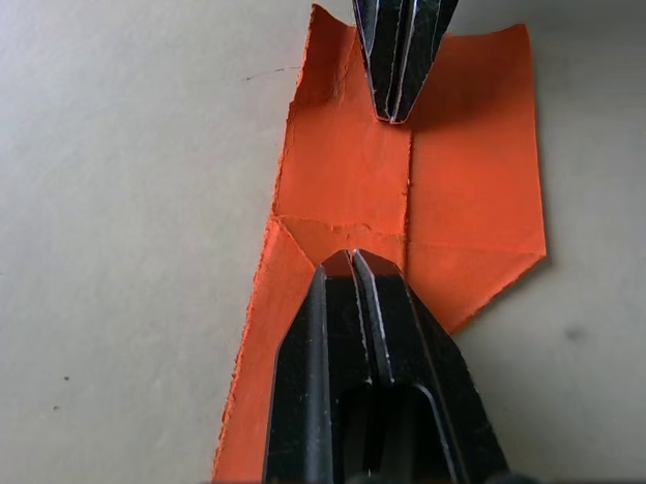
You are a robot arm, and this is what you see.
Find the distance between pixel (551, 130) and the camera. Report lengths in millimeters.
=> 116 millimeters
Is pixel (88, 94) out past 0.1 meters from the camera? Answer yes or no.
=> yes
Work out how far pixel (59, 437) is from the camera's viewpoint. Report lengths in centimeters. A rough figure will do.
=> 9 centimeters
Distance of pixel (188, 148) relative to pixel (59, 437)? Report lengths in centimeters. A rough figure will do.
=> 8 centimeters
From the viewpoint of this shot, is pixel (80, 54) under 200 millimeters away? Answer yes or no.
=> yes
